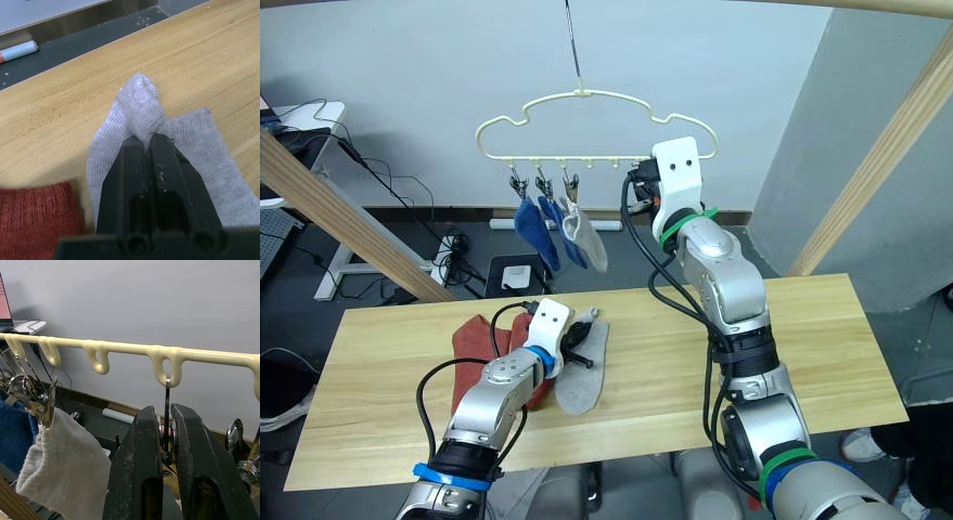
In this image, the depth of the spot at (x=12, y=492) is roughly 53.9cm.
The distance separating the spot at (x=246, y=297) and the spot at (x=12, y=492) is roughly 84.9cm.
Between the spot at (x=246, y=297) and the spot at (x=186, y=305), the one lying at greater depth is the spot at (x=186, y=305).
